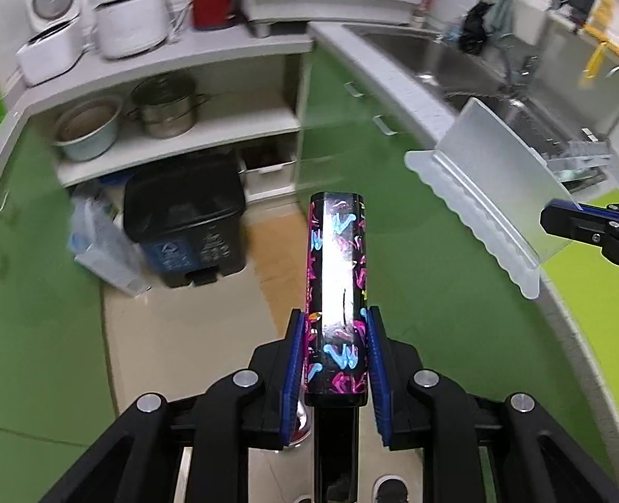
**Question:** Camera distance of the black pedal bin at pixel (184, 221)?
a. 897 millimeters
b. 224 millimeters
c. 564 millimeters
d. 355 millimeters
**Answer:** a.

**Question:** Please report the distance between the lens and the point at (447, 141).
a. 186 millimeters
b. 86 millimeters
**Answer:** a.

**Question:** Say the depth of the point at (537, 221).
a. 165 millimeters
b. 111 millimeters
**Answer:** a.

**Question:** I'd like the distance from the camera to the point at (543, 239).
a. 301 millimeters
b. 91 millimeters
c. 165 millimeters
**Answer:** c.

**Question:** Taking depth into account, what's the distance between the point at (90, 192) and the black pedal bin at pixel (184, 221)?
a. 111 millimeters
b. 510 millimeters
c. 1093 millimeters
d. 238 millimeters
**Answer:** b.

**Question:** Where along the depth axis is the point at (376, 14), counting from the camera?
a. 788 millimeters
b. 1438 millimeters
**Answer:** a.

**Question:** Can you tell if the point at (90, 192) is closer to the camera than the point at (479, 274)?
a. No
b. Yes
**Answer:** a.

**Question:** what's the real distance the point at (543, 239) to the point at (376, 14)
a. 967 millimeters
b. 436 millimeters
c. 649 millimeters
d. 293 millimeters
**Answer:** a.

